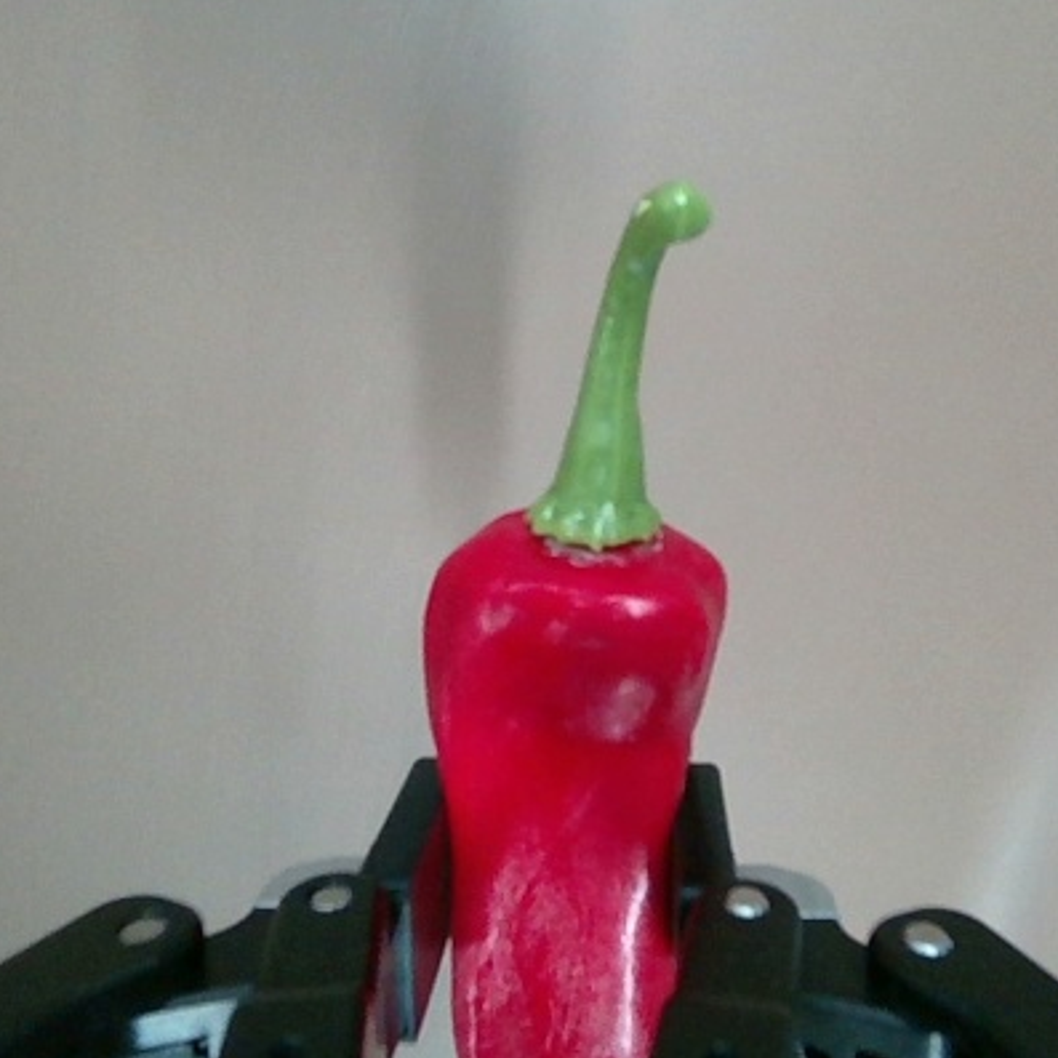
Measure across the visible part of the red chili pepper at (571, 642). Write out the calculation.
Actual span ≈ 4.0 cm
Endpoints: (425, 642), (718, 642)
Apparent span = 718 - 425 = 293 px
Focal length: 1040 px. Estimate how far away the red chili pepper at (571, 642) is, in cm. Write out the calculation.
Distance = focal length * actual span / apparent span = 1040 * 4.0 / 293 = 14.2 cm
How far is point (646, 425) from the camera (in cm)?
36.3
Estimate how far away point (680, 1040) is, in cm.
8.8
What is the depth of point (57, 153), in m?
0.317
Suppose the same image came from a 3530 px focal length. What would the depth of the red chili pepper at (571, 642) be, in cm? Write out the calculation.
Distance = focal length * actual span / apparent span = 3530 * 4.0 / 293 = 48.2 cm
